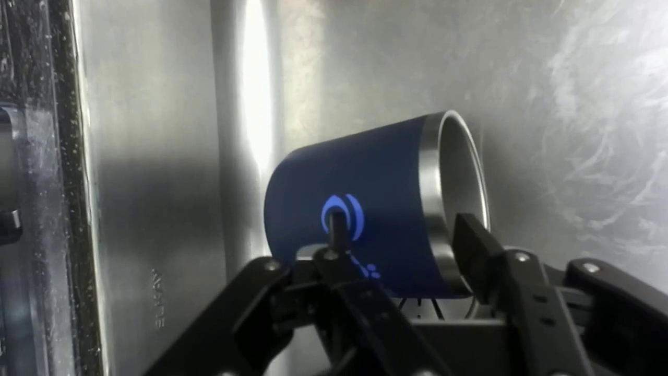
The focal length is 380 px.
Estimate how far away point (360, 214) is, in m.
0.16
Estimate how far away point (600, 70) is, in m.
0.17
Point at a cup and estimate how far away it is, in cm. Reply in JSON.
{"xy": [395, 174], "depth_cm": 15.4}
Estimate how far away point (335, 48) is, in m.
0.23
